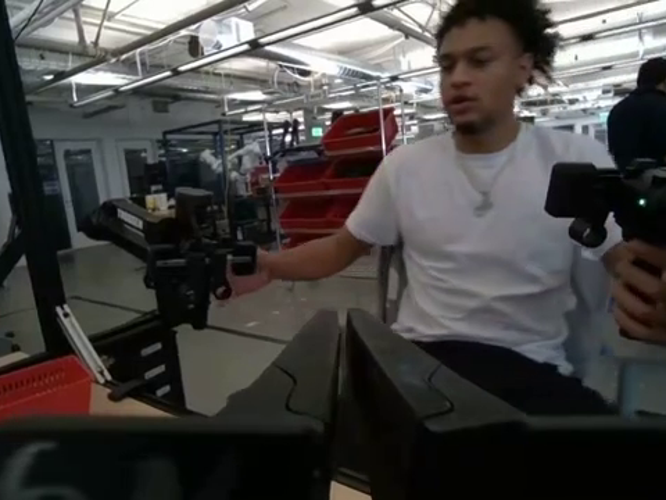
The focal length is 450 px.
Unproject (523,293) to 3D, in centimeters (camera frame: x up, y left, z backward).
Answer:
(-6.9, -30.0, -72.6)

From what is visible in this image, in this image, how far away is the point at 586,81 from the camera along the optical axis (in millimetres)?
4715

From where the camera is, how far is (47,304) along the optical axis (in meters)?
0.702

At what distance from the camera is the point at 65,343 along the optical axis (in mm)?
716

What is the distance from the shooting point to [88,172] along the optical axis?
16.016ft

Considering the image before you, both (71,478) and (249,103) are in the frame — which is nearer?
(71,478)

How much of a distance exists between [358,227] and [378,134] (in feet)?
6.557

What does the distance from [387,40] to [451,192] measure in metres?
4.664

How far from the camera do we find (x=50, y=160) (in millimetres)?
4690

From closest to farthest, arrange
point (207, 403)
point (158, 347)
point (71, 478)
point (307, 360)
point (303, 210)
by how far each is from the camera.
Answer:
point (71, 478) < point (307, 360) < point (158, 347) < point (207, 403) < point (303, 210)

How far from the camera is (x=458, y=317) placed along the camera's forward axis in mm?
765

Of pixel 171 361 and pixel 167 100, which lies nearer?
pixel 171 361

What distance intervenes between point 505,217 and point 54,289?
2.409 feet

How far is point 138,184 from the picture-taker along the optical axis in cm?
505.4

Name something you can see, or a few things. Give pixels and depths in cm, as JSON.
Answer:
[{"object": "person", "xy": [484, 236], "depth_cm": 72.7}]

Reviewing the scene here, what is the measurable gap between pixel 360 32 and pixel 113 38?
2.536 meters

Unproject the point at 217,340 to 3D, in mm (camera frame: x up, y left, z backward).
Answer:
(-673, 861, -3271)

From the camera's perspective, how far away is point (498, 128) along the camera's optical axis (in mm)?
715
